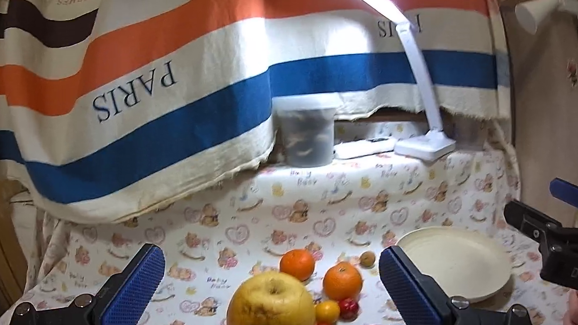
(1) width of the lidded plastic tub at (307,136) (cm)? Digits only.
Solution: 8.5
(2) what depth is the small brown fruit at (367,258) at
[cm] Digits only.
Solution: 34.0
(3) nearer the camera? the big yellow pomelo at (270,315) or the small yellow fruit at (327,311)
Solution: big yellow pomelo
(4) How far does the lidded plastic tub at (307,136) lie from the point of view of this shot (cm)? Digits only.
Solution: 36.3
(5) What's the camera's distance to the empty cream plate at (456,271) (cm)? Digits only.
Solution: 27.3
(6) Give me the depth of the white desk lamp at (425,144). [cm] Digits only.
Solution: 37.3
